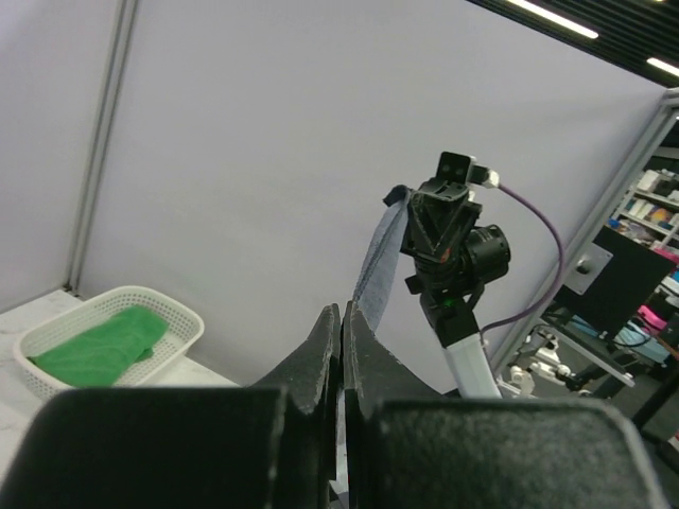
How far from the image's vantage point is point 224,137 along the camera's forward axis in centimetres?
90.7

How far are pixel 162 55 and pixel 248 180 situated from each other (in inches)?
12.58

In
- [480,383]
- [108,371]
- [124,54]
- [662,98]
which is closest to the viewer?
[480,383]

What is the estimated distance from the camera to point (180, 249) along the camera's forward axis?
1006 mm

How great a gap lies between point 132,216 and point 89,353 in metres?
0.335

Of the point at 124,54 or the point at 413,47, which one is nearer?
the point at 413,47

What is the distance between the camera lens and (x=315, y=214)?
3.001ft

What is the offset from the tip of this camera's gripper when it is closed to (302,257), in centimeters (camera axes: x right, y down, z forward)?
(-9.5, -1.7, 79.9)

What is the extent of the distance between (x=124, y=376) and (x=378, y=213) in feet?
2.094

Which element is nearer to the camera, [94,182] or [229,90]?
[229,90]

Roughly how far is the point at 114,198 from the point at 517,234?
932mm

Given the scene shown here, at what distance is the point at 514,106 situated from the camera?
783mm

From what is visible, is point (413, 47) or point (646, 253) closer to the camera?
point (413, 47)

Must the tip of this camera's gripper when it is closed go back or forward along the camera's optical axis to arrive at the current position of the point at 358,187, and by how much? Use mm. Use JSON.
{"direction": "forward", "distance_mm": 731}

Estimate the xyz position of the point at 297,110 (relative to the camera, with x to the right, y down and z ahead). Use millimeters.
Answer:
(-99, -302, 861)

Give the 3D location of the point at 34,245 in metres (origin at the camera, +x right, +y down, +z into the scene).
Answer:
(-0.700, -0.024, 0.926)

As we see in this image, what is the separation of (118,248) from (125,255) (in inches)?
0.96

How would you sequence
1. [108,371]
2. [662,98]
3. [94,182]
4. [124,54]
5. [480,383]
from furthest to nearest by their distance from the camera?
[94,182], [124,54], [108,371], [662,98], [480,383]

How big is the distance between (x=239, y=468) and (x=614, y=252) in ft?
3.409

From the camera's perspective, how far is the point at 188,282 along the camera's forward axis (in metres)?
1.028

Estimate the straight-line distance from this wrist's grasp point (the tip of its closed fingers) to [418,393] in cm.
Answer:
8.1

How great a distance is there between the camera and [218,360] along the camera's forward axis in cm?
105.3

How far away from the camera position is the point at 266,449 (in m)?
0.033

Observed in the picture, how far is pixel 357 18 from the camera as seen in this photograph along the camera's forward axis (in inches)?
31.21

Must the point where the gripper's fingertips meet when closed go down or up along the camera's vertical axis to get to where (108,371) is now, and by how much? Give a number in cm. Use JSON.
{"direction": "down", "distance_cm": 21.6}

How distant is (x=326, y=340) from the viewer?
10.2cm

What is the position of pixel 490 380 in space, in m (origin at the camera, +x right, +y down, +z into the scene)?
(0.219, 0.187, 0.626)
